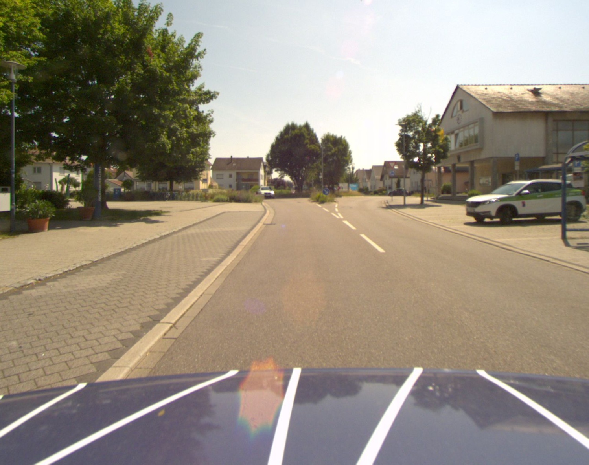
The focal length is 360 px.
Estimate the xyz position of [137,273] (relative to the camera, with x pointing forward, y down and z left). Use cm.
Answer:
(692, 75, 295)

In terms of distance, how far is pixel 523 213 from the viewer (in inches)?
525

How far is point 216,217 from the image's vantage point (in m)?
17.7

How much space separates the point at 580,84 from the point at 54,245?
1692 inches

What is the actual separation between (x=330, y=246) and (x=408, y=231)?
167 inches

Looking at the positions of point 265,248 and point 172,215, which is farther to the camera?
point 172,215

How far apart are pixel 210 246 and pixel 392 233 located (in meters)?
6.05

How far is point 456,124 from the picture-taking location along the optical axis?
1361 inches

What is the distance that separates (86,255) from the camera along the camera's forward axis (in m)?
8.12

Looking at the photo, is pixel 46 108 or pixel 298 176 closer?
pixel 46 108

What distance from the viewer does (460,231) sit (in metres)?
12.6

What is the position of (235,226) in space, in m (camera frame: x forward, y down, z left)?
(14.43, -0.29, 2.35)

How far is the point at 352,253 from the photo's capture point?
8.55 metres

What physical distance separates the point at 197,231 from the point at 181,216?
497 centimetres

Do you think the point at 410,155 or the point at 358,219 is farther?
the point at 410,155

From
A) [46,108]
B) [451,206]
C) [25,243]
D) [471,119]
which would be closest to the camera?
[25,243]

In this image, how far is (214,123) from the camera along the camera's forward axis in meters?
19.8

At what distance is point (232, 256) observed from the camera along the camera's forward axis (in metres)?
8.81

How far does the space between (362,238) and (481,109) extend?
25.8 metres

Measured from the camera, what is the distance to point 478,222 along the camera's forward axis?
14672 mm

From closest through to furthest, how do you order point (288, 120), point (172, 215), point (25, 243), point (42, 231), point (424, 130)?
point (25, 243) → point (42, 231) → point (172, 215) → point (424, 130) → point (288, 120)

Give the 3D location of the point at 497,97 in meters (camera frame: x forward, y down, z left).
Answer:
(29.63, -11.63, -17.60)

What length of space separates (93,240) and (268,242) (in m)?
4.84
